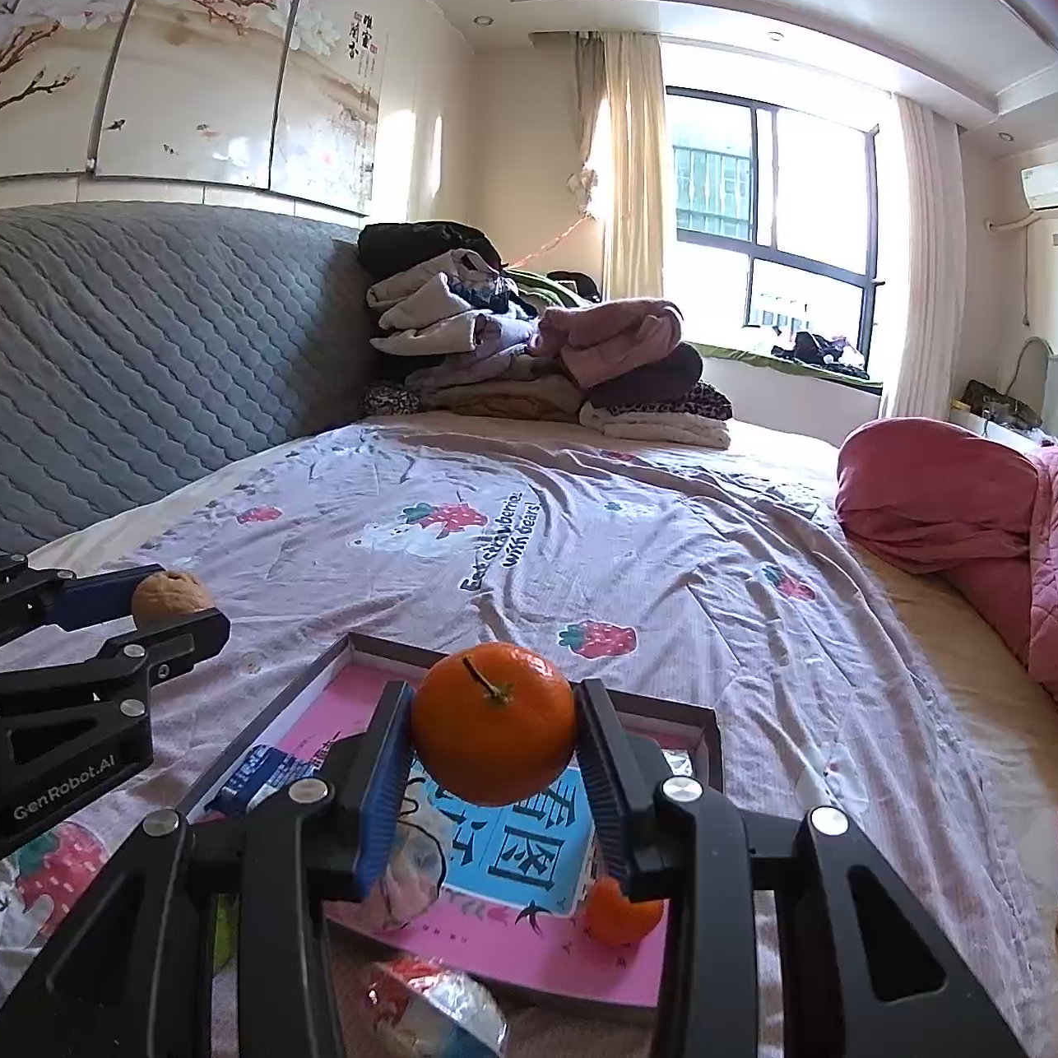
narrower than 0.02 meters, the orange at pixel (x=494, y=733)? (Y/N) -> N
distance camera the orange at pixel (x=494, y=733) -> Roughly 9.9 centimeters
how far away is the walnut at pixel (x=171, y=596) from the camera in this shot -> Roughly 15.5 centimeters
